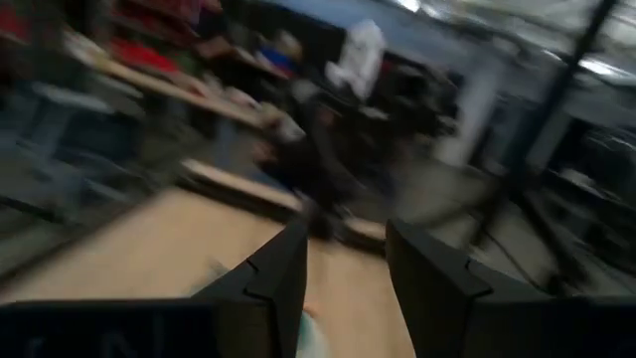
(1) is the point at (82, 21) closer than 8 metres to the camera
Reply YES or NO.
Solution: YES.
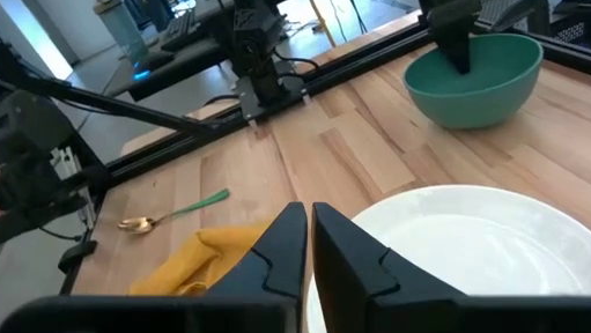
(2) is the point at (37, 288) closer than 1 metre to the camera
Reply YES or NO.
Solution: NO.
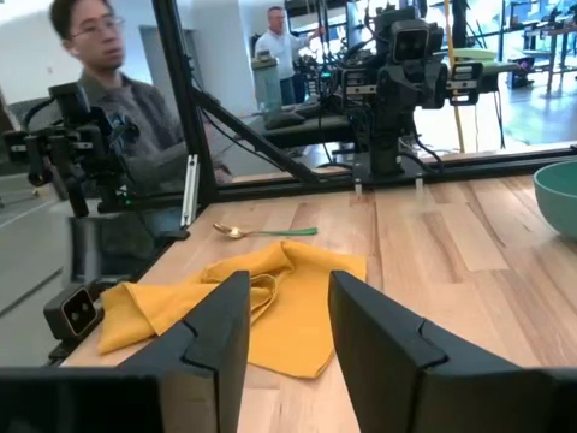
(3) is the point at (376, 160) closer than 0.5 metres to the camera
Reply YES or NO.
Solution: NO.
